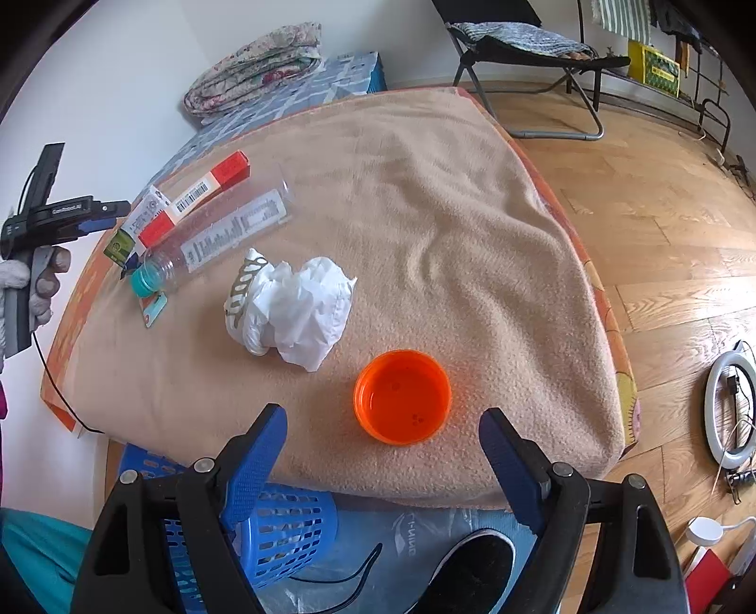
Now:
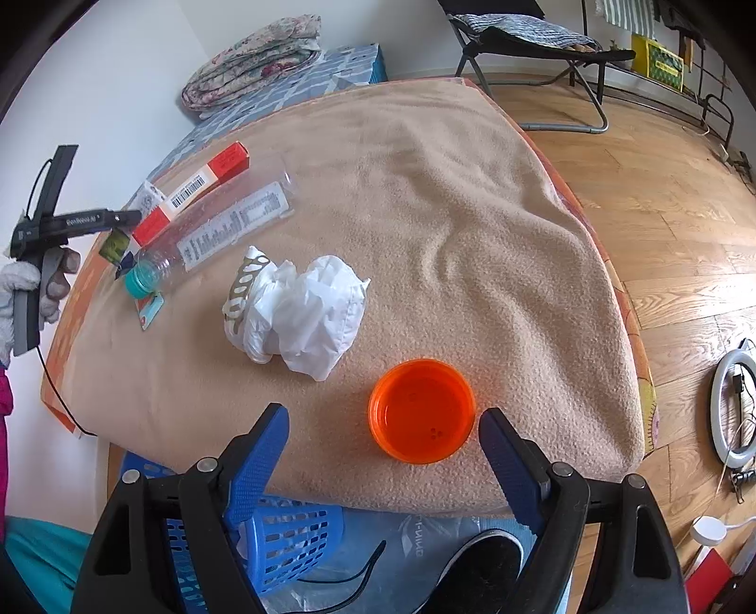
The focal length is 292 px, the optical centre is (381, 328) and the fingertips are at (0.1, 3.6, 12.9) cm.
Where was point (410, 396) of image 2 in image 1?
[393, 385]
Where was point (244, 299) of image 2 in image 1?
[244, 295]
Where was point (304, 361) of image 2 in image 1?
[297, 352]
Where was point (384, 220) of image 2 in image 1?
[374, 226]
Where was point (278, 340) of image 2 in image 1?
[274, 333]
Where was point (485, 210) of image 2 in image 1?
[468, 216]
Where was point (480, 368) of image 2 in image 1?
[459, 360]
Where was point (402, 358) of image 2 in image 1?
[387, 351]
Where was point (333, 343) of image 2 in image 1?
[323, 335]
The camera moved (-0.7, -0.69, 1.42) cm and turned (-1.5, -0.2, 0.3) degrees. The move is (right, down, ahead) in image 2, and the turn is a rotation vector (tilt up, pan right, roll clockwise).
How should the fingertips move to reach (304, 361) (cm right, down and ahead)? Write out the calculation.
Same point in image 1: (297, 352)
Lens distortion: small
Corrected for the turn = (297, 352) rotated by (1.5, 0.2, -0.3) degrees = (298, 345)
Shift in y = 345 - 361 = -16 px
Pixels from centre = 345 - 328 = 17 px
Depth = (focal length * move down - pixels from centre * move ahead) / shift = (292 * (-0.69) - 17 * 1.42) / (-16) = (-201.48 - 24.14) / (-16) = -225.62 / (-16) = 14.1 cm
Right of the camera = (x - centre x) * depth / focal length = (304 - 381) * 14.1 / 292 = -3.7 cm
Down from the camera = (y - centre y) * depth / focal length = (361 - 328) * 14.1 / 292 = 1.6 cm
From the fingertips = (right, down, depth) - fingertips = (-3.7, 1.6, 14.1) - (0.1, 3.6, 12.9) = (-3.8, -2.0, 1.2) cm
If I closed now, would that point be between the fingertips? no
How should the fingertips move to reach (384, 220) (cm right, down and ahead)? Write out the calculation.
Same point in image 1: (374, 226)
Lens distortion: small
Corrected for the turn = (374, 226) rotated by (1.5, 0.2, -0.3) degrees = (374, 217)
Shift in x = 374 - 384 = -10 px
Pixels from centre = 374 - 381 = -7 px
Depth = (focal length * move right - pixels from centre * move ahead) / shift = (292 * (-0.7) - (-7) * 1.42) / (-10) = (-204.4 - (-9.94)) / (-10) = -194.46 / (-10) = 19.4 cm
Right of the camera ~ 0.2 cm
Down from the camera ~ -7.5 cm
From the fingertips = (right, down, depth) - fingertips = (0.2, -7.5, 19.4) - (0.1, 3.6, 12.9) = (0.1, -11.1, 6.5) cm
If I closed now, would that point be between the fingertips? no
